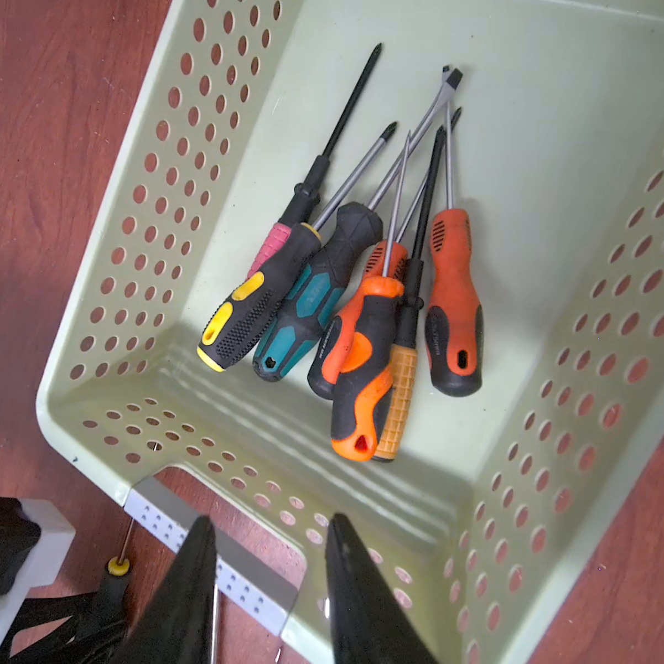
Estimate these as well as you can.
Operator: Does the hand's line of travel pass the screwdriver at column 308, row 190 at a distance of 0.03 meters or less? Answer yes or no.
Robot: no
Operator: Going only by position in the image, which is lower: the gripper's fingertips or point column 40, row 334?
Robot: the gripper's fingertips
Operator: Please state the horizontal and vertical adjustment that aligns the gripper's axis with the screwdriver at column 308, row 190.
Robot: right by 1.6 centimeters, then up by 5.9 centimeters
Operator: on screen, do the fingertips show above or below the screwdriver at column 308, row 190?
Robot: below
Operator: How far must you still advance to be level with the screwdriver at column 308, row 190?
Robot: 15.7 centimeters
